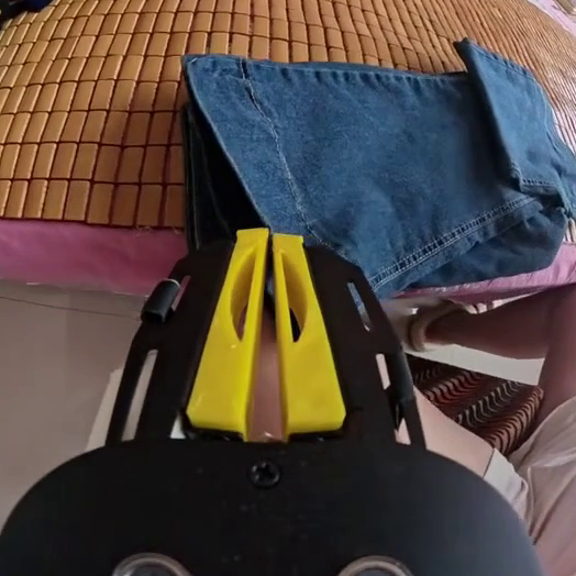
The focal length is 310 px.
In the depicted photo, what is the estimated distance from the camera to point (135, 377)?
0.231 feet

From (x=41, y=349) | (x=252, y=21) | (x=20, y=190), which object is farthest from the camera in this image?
(x=41, y=349)

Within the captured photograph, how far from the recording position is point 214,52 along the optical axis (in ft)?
0.901

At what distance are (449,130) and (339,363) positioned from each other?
1.110ft

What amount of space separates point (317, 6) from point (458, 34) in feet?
0.971

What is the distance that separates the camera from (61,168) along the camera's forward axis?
0.236 m

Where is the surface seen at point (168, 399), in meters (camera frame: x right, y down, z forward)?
(-0.027, 0.027, 0.067)

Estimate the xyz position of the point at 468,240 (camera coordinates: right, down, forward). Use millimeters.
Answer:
(186, -43, 285)

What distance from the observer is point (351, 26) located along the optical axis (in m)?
0.324

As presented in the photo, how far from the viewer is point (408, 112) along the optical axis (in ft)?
0.942

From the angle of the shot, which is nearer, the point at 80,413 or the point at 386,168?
the point at 386,168

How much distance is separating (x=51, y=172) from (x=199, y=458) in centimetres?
31.4

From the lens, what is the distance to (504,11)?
0.470m

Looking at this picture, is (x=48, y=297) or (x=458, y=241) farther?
(x=48, y=297)

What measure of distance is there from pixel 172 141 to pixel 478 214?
0.327 metres

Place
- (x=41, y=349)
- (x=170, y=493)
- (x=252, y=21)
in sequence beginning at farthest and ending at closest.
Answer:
(x=41, y=349)
(x=252, y=21)
(x=170, y=493)

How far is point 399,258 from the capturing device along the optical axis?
26.4 cm

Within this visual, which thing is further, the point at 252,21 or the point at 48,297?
the point at 48,297

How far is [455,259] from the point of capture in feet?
0.927

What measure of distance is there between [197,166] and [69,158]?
137 mm

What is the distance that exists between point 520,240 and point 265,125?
316 millimetres

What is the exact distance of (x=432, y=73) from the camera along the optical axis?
1.143 ft

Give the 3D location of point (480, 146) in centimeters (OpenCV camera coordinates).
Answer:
(23.1, -15.6, 29.8)
